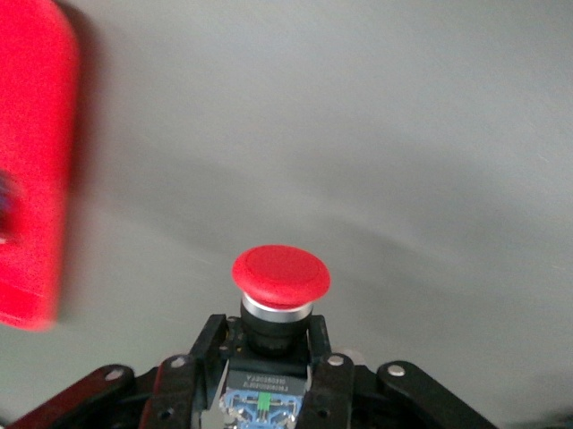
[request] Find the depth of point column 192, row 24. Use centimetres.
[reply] I'd say 24.1 cm.
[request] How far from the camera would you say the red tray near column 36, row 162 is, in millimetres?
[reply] Maybe 307 mm.
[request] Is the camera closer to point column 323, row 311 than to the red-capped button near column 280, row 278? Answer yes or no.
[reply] No.
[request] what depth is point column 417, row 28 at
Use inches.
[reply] 8.6 in, roughly.
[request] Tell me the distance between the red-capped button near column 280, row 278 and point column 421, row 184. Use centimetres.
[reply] Around 16.5 cm.
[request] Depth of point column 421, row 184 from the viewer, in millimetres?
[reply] 257 mm, roughly.
